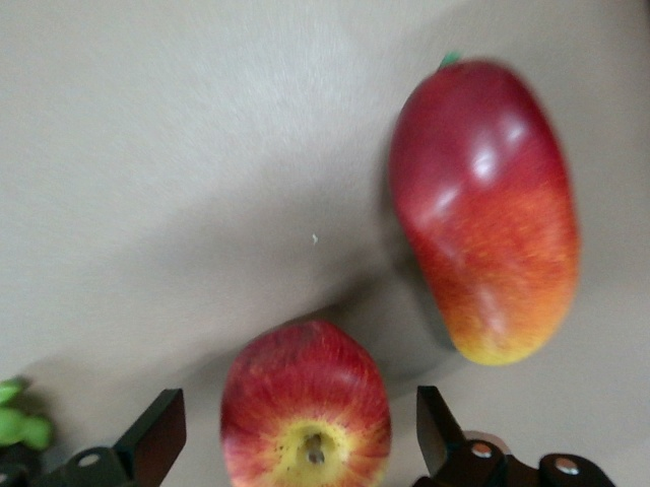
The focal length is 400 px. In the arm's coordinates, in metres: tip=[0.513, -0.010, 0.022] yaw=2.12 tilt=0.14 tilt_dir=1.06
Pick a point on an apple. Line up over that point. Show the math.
Apple: pixel (306, 418)
Spot straight below the gripper: (303, 396)
Error right in the image ≈ 0.001 m
Error up in the image ≈ 0.005 m (measured parallel to the ground, though from here the point appears below the landing spot)
Image right, in the arm's axes = (cos(yaw), sin(yaw)) = (cos(2.12), sin(2.12)) = (-0.522, 0.853)
Image up, in the arm's axes = (-sin(yaw), cos(yaw)) = (-0.853, -0.522)
Move = error right · image right + error up · image up = 0.001 · (-0.522, 0.853) + 0.005 · (-0.853, -0.522) = (-0.005, -0.002) m
New position = tip + move = (0.513, -0.010) + (-0.005, -0.002) = (0.508, -0.012) m
Length of the move = √((-0.005)² + (-0.002)²) = 0.005 m
Lined up before the move (within 0.02 m)? 0.005 < 0.02, so yes
